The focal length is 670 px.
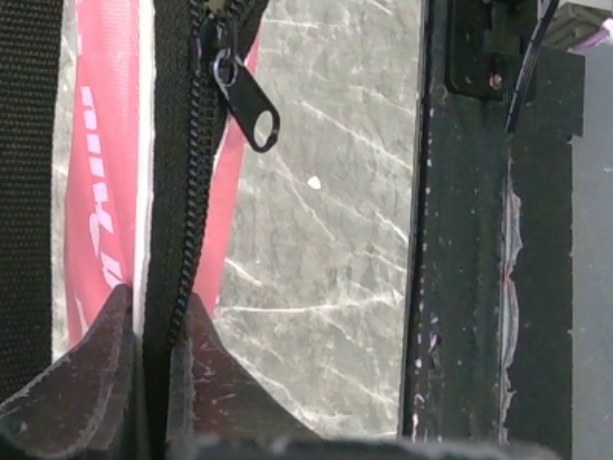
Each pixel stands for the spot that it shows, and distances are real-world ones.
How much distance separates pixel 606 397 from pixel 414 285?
0.16 meters

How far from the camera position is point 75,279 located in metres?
0.17

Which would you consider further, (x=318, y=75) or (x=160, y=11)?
(x=318, y=75)

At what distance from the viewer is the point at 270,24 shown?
1.583ft

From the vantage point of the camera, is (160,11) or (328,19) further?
(328,19)

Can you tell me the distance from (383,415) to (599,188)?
24.1cm

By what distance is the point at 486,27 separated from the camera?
20.71 inches

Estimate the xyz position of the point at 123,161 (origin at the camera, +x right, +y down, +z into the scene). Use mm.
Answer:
(-44, -16, 154)

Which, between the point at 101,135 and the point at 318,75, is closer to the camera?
the point at 101,135

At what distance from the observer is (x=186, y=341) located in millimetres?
108

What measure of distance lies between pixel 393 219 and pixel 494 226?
75mm

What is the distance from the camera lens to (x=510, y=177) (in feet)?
1.70

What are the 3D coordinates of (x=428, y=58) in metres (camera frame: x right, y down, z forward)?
(0.088, -0.128, 0.516)

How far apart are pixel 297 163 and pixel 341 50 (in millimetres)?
93

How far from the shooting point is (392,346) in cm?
47.4

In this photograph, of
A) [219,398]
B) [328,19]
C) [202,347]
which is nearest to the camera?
[219,398]

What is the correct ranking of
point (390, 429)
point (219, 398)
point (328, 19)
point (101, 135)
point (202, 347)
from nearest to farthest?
point (219, 398), point (202, 347), point (101, 135), point (390, 429), point (328, 19)

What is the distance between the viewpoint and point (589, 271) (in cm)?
52.7

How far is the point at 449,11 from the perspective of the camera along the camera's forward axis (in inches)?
20.53

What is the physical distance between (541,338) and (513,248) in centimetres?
6.6

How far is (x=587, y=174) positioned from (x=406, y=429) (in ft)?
0.78

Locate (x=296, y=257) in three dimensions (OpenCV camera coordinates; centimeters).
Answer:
(-0.9, 1.9, 46.1)

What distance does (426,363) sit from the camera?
0.48m
